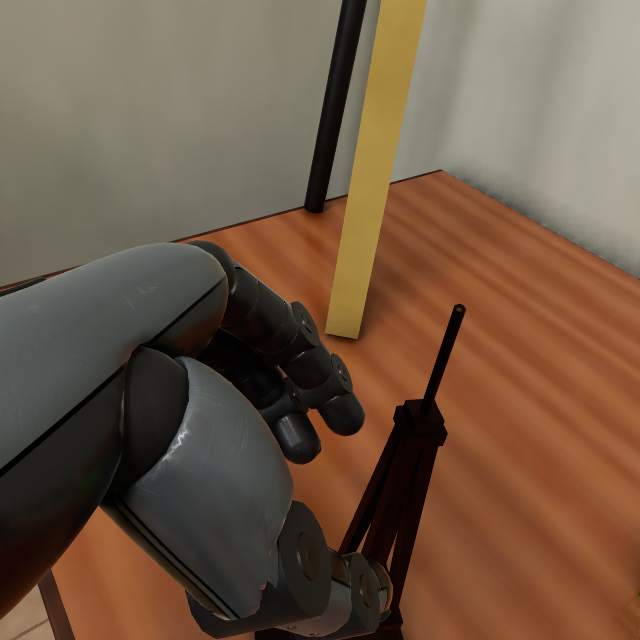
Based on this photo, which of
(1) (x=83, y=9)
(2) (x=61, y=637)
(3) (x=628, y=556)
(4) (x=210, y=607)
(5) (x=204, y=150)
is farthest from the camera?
(5) (x=204, y=150)

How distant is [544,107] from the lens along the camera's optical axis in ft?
2.367

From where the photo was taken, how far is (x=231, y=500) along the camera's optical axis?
3.46 inches

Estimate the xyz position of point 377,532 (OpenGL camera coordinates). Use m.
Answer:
(0.020, -0.074, -0.182)

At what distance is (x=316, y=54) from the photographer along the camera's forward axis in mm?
878

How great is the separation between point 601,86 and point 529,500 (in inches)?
21.01

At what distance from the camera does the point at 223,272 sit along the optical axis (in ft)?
0.424

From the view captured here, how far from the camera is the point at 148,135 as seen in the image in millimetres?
786

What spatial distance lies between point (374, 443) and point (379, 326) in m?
0.151

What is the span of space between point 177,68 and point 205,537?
31.54 inches

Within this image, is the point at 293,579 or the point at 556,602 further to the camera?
the point at 556,602

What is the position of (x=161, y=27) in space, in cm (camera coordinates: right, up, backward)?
(-21.6, 39.9, -71.1)

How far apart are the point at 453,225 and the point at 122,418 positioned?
70.6cm

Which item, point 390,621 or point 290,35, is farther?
point 290,35

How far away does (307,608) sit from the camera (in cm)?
9.9

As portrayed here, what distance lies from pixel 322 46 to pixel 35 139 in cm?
47.7

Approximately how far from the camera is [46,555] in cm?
6.5

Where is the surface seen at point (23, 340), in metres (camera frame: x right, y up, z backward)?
(-0.040, -0.003, -0.069)

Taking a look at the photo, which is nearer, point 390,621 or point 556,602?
point 390,621

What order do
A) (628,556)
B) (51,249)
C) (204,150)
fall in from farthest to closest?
(204,150) > (51,249) > (628,556)

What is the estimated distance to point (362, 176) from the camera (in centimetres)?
45.4

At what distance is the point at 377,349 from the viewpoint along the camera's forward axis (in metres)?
0.525

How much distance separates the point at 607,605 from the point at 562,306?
34.3 cm
